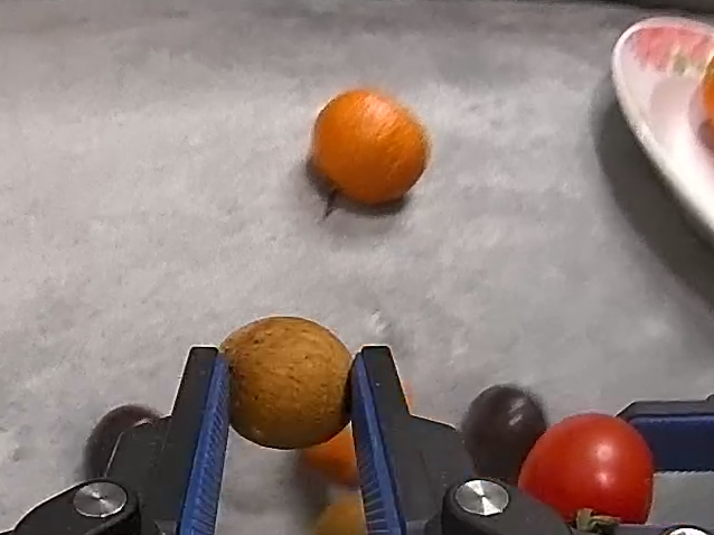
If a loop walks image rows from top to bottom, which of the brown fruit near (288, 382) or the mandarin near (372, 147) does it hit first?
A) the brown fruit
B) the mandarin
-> B)
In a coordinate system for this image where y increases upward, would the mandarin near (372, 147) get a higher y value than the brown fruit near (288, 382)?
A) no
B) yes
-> B)
